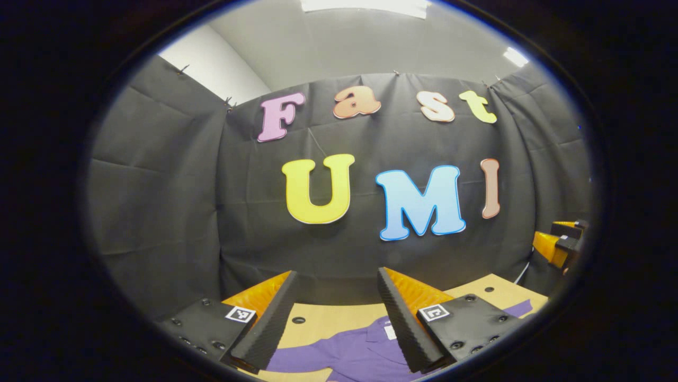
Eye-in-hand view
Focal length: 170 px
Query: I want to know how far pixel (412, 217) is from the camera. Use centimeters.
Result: 69.8cm.
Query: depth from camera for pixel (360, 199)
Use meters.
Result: 0.764m.
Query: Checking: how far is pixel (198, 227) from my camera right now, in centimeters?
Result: 76.8cm.
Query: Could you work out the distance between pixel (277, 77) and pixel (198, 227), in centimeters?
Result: 324.6cm.
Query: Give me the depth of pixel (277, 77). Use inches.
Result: 93.2in.
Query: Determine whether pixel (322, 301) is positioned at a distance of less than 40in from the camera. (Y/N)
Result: Y.
